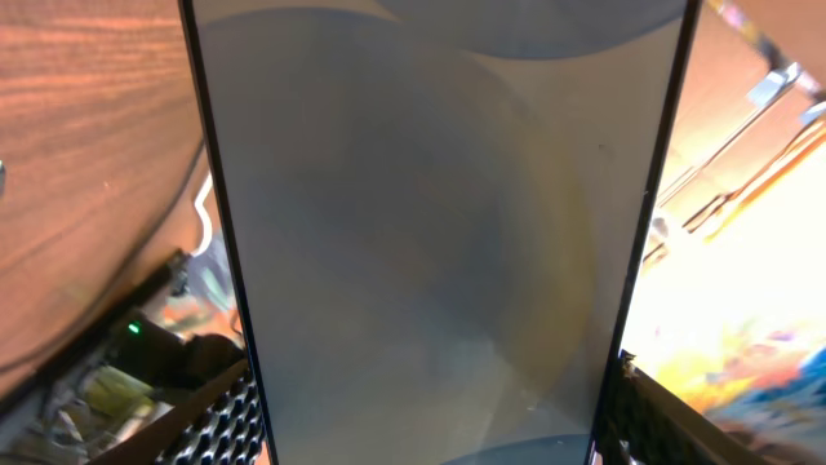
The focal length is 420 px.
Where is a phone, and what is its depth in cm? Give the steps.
Position in the image: (436, 131)
Edge pixels: (225, 232), (645, 232)
Size in pixels = 645 - 225 = 420 px
True size ≈ 7.5 cm
Depth = focal length × true size / size in pixels = 420 × 7.5 / 420 = 7.5 cm
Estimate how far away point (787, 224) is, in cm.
94.4
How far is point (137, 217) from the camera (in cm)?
41.8
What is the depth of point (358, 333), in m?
0.08
